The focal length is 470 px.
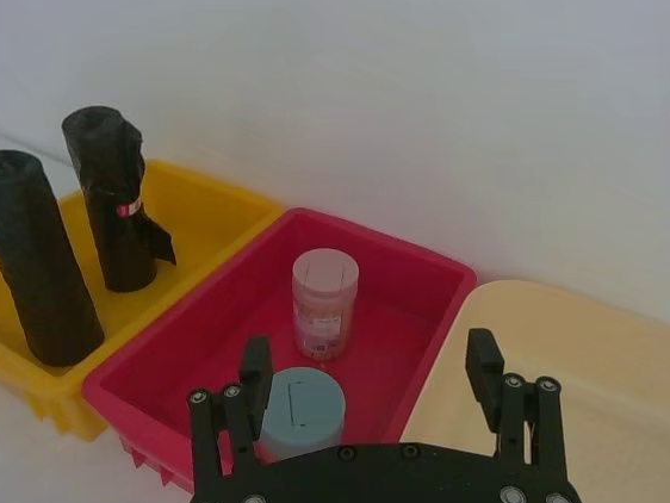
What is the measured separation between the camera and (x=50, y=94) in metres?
0.552

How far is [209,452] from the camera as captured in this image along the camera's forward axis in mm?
131

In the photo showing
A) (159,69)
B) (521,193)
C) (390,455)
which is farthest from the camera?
(159,69)

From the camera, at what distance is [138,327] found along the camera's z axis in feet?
1.030

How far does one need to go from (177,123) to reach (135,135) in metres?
0.124

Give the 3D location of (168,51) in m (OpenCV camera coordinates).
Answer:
(-0.154, -0.186, 0.434)

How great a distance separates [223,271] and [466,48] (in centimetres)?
23.8

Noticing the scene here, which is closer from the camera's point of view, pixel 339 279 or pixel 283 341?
pixel 339 279

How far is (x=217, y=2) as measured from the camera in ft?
1.245

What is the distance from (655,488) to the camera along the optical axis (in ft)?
1.046

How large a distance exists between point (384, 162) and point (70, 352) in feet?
0.939

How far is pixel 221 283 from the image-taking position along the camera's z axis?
36.1 cm

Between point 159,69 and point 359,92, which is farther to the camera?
point 159,69

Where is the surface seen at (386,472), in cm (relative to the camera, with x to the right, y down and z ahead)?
(1.2, 5.1, 10.8)

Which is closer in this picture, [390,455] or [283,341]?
[390,455]

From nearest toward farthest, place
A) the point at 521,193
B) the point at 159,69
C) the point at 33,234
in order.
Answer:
the point at 33,234 → the point at 521,193 → the point at 159,69

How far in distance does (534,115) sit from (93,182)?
0.326 m

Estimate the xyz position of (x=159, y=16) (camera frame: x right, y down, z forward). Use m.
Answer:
(-0.157, -0.211, 0.417)

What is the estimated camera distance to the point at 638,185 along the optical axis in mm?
303

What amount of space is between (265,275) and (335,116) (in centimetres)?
15.1

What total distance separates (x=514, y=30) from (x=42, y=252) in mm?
333

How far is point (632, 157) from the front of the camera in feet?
0.970

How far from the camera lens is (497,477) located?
0.105 meters
